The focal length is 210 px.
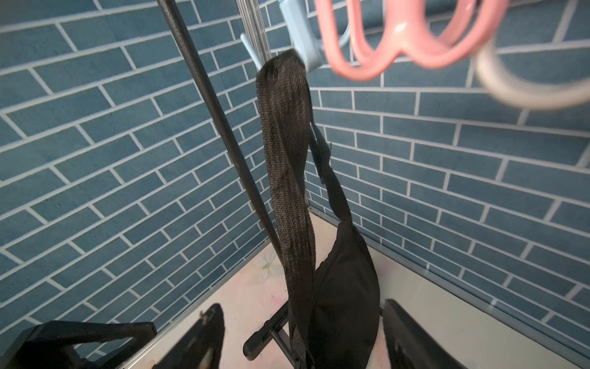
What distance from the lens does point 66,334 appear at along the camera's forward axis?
0.14m

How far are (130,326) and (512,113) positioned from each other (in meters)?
0.46

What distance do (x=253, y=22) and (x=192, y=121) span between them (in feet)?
0.82

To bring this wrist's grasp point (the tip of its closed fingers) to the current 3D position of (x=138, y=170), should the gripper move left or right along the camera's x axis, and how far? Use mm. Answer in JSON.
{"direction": "left", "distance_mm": 330}

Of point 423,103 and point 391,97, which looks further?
point 391,97

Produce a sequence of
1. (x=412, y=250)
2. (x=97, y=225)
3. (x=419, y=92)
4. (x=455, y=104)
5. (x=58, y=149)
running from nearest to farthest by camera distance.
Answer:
1. (x=455, y=104)
2. (x=419, y=92)
3. (x=58, y=149)
4. (x=97, y=225)
5. (x=412, y=250)

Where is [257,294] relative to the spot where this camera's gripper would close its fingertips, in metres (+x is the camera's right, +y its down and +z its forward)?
(-0.106, 0.201, 0.446)

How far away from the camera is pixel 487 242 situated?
36.5cm

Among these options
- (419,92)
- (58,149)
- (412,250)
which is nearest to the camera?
(419,92)

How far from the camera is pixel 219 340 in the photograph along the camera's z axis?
0.09 metres

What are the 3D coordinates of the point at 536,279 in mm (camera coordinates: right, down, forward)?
(391, 134, 337)

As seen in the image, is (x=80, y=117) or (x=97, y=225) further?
(x=97, y=225)

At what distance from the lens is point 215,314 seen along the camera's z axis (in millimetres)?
86

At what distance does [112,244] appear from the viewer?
43.6cm

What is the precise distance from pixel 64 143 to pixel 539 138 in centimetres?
69.7

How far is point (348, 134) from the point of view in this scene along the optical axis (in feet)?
1.54

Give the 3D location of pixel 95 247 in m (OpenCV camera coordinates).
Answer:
(-0.412, 0.105, 0.419)

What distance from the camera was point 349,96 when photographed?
1.364 feet

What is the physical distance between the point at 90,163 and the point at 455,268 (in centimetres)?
74.8

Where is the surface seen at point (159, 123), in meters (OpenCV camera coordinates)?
(-0.286, -0.129, 0.425)

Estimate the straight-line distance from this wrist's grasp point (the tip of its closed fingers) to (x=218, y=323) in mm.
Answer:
35

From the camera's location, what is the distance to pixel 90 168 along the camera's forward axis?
37.9 centimetres

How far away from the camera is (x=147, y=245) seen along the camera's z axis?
0.48 meters

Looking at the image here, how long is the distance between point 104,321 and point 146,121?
43.6 cm

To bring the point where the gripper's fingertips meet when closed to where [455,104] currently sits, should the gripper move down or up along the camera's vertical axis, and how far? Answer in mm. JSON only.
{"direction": "up", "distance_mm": 166}

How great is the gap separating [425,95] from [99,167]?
0.58 metres
